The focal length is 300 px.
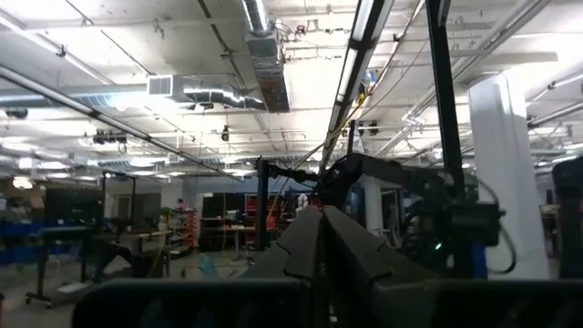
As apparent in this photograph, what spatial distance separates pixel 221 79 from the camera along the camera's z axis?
3386mm

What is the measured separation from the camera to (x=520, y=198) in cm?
279.0

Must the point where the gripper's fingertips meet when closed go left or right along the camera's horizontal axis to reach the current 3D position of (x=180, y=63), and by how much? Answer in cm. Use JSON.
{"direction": "left", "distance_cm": 120.7}

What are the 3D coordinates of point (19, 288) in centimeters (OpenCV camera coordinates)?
(-365.4, 161.7, 389.2)

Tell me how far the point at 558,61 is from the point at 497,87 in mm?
670

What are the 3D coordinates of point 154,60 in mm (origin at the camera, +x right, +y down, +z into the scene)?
(-1452, -1105, 3044)

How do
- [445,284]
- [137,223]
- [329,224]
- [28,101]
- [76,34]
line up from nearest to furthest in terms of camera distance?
[445,284]
[329,224]
[76,34]
[28,101]
[137,223]

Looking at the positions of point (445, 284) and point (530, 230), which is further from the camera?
point (530, 230)

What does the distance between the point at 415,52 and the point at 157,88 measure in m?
2.636

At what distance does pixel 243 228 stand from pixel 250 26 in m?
3.483

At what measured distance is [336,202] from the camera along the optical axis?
756 mm

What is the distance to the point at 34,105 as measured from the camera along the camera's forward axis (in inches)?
132.34

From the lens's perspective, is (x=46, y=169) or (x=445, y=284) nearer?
(x=445, y=284)

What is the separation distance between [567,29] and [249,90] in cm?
306.0

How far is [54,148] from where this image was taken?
15.774 ft

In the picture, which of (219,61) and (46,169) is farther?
(46,169)

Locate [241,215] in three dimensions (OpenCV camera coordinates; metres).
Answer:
(-0.892, 0.830, 5.044)

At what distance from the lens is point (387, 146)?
4901mm

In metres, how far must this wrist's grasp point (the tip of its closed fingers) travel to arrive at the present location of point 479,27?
3.068

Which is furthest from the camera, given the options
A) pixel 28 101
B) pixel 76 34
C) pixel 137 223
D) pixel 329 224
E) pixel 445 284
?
pixel 137 223

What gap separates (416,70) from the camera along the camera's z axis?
10.319ft

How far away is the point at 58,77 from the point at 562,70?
5524 millimetres

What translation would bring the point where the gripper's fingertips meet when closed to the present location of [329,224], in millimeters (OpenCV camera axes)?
(0, -2, -21)

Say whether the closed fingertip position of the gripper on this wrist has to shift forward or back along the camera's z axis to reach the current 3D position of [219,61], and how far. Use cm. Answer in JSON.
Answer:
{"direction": "forward", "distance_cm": 298.5}

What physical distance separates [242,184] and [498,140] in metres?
3.762

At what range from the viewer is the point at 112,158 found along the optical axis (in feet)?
16.256

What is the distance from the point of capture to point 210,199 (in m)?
5.058
